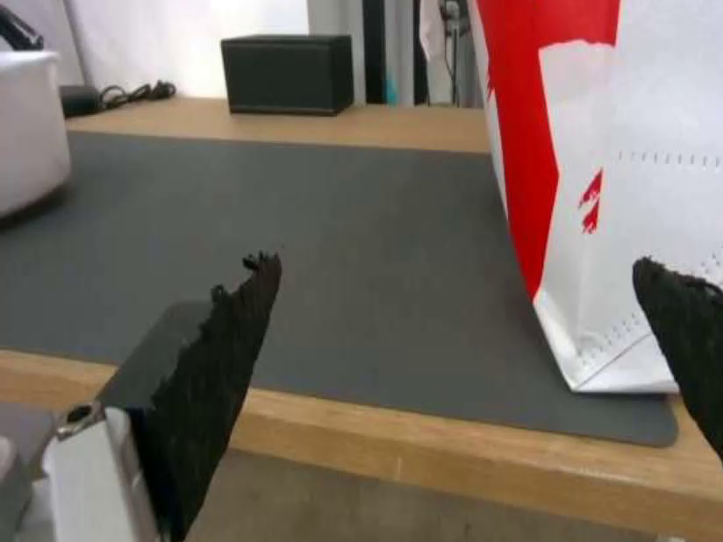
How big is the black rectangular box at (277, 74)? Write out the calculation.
Actual size ≈ 22.2 cm
Edges: (225, 74), (352, 74)
Size in pixels = 352 - 225 = 127 px
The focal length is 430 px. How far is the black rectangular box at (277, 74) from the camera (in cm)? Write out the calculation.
Distance from the camera = focal length * actual size / size in pixels = 430 * 22.2 / 127 = 75.2 cm
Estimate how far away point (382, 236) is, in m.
0.382
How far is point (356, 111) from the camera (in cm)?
79.2
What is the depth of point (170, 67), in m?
0.913
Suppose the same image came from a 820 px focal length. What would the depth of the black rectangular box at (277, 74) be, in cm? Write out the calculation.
Distance from the camera = focal length * actual size / size in pixels = 820 * 22.2 / 127 = 143.3 cm
